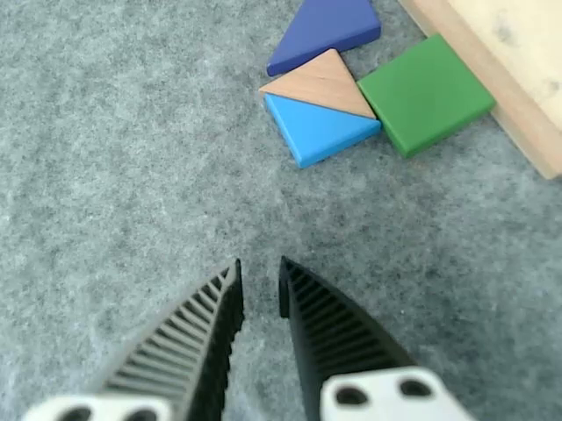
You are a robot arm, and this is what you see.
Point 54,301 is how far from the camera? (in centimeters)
16.2 cm
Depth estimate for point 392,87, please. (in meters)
0.148 m
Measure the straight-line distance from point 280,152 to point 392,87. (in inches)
1.9 in
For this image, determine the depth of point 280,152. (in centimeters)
16.1 cm
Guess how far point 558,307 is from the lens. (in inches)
5.3 in
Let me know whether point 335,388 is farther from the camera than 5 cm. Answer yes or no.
Yes
